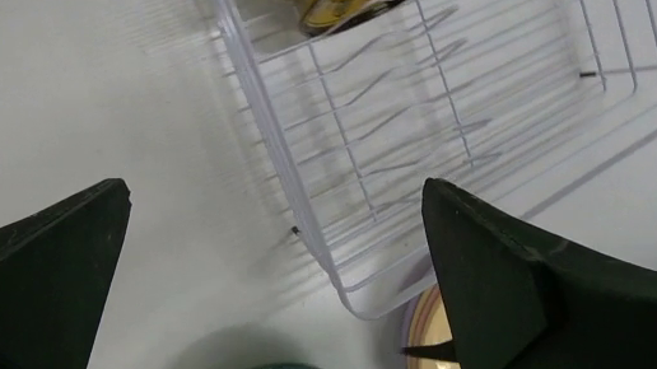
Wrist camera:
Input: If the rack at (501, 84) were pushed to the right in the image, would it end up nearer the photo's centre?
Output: no
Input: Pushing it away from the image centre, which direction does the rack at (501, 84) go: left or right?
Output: right
